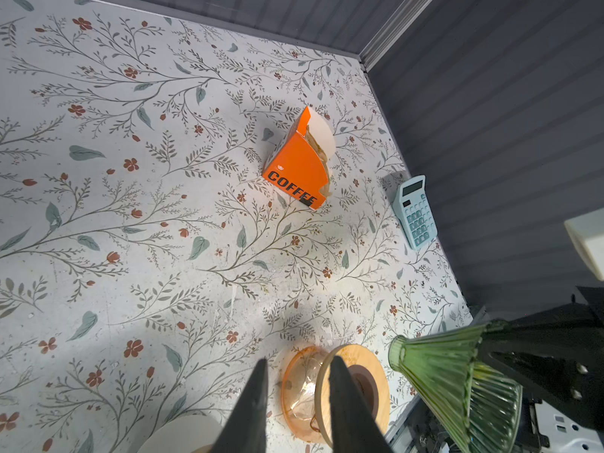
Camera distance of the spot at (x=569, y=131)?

Roughly 19.4 in.

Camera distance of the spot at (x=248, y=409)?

Roughly 2.7 in.

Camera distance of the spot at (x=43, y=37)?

Roughly 11.9 in.

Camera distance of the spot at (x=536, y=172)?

Roughly 21.2 in.

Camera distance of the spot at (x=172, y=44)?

Roughly 15.6 in.

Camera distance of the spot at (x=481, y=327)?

Roughly 8.4 in.

